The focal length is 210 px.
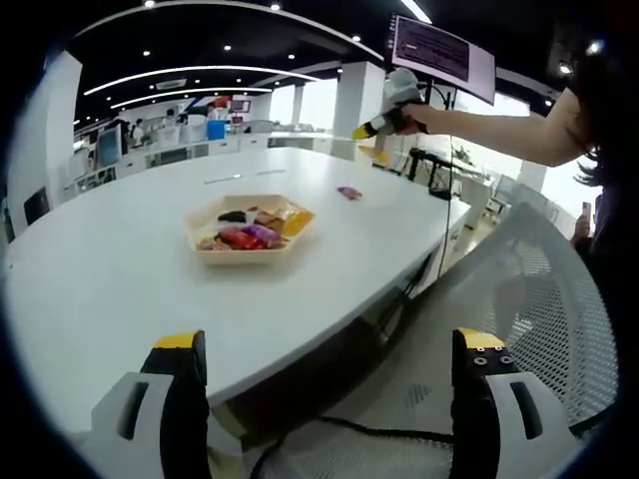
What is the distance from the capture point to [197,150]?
7.955ft

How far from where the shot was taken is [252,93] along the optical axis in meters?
5.739

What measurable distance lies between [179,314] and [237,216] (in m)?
0.192

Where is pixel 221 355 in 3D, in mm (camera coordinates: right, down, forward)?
(-94, 100, 149)

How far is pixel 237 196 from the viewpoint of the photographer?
376 millimetres

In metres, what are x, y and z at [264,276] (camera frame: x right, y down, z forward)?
(-0.078, 0.042, 0.248)

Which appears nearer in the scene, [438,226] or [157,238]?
[157,238]

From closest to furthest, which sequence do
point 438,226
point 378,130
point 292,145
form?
point 378,130, point 438,226, point 292,145

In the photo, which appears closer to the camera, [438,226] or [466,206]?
[438,226]

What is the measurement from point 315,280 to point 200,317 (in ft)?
0.464

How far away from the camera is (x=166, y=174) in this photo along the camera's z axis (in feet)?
2.159

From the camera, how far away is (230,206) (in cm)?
37.2

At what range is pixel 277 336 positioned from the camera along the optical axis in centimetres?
17.9

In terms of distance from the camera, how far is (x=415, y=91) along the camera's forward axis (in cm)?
30.6

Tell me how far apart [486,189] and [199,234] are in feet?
8.810

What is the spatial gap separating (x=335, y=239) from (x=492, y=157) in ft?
15.120

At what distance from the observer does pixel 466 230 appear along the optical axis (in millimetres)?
2433

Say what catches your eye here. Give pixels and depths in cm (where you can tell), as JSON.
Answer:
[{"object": "pale hexagonal tray", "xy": [205, 222], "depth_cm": 32.1}, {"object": "small purple packet", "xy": [348, 192], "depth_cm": 54.4}, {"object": "white mesh chair", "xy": [519, 289]}, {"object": "screen", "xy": [442, 55]}, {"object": "dark cable", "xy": [364, 430]}, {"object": "large white table", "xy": [129, 279]}]
